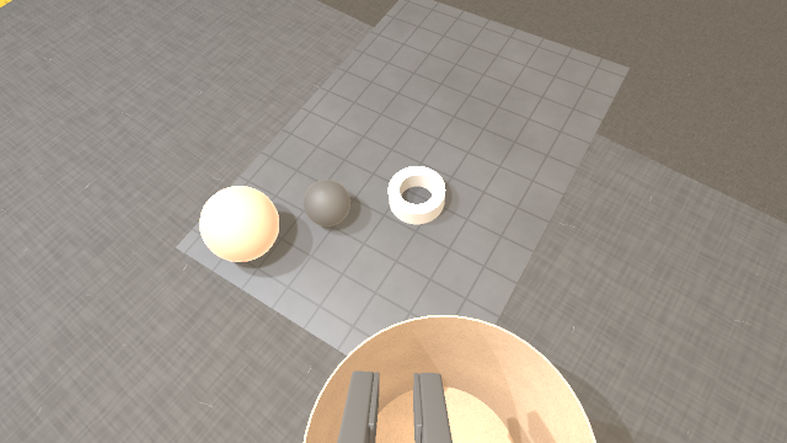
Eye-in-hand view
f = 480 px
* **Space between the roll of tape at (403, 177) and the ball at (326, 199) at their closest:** 3.6 centimetres
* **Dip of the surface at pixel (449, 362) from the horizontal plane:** 87°
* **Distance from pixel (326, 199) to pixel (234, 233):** 8.2 centimetres
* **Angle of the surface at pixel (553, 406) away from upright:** 3°
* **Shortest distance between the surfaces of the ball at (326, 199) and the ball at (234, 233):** 2.4 centimetres
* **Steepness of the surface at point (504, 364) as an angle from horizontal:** 87°
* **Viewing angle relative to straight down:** 29°
